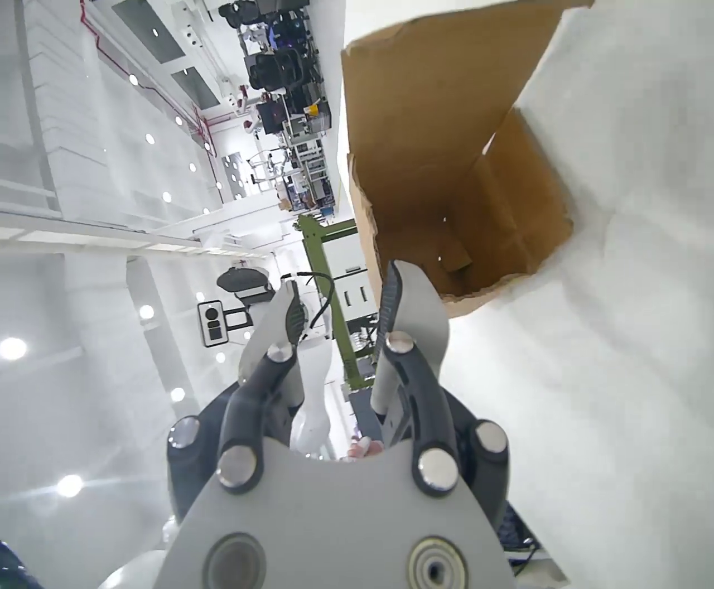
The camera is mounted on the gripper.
pixel <190, 179> distance from lens: 5.51 m
pixel <247, 216> camera depth: 4.71 m
pixel <579, 136> depth: 0.09 m
farther one between pixel <608, 123> and pixel <100, 282>: pixel <100, 282>
depth of pixel <164, 513>: 3.32 m
pixel <111, 165> depth: 3.90 m
